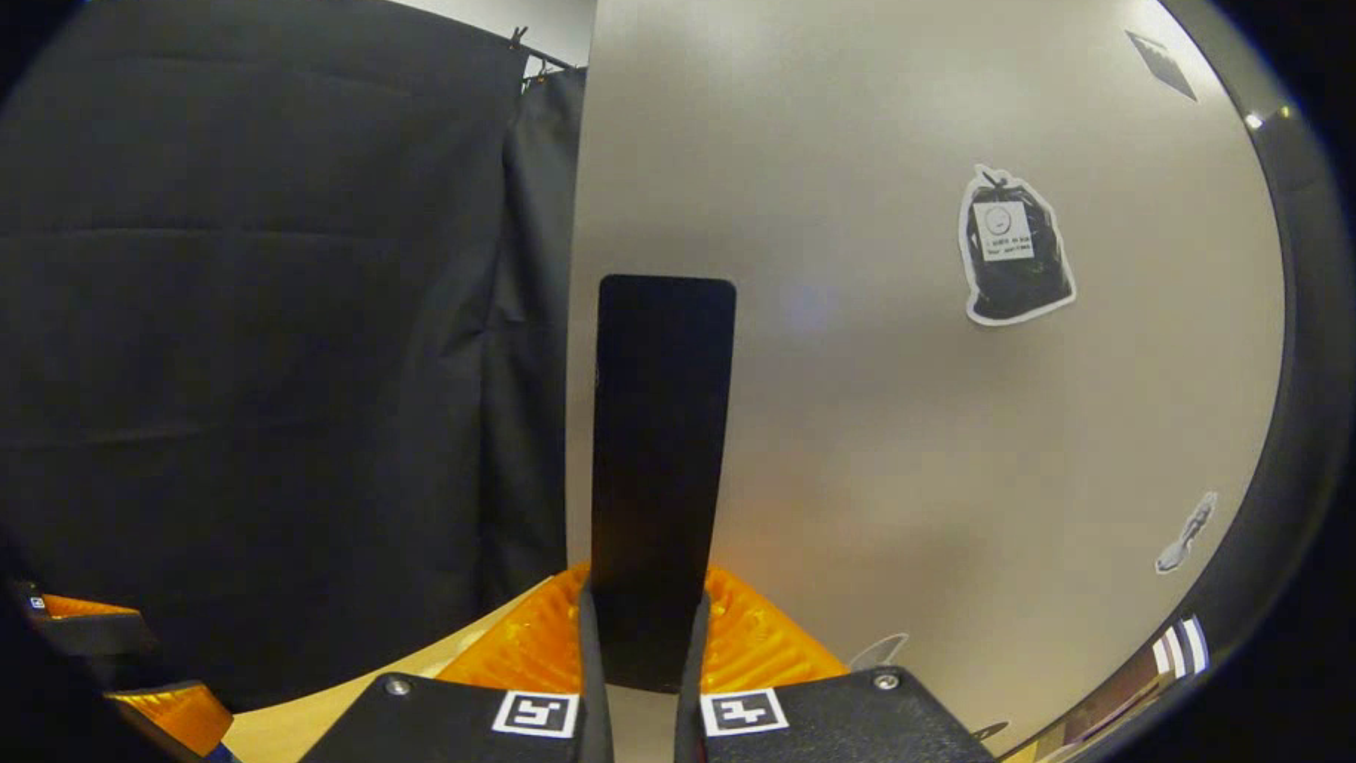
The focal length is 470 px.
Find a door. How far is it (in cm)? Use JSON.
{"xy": [875, 181], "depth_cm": 14.3}
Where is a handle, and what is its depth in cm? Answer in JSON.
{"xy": [660, 403], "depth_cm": 11.9}
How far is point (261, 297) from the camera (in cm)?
53.7
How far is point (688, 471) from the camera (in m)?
0.119
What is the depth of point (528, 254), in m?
0.882
